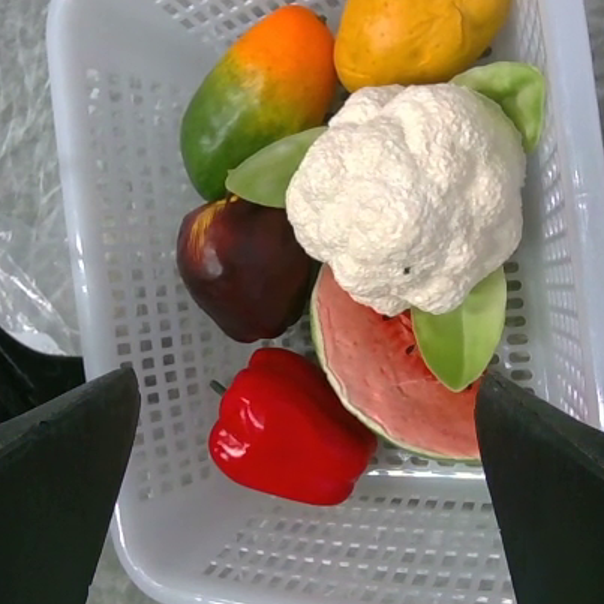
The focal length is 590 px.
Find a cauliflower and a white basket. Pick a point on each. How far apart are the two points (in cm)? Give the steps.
Cauliflower: at (403, 198), depth ≈ 24.4 cm
White basket: at (396, 573), depth ≈ 28.2 cm
Gap across the image ≈ 17.2 cm
Depth gap = 28.2 − 24.4 = 3.8 cm
Distance = √(gap across the image² + depth gap²) = √(17.2² + 3.8²) = 17.6 cm
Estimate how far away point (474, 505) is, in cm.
31.3
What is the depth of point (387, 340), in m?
0.319
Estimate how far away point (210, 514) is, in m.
0.354
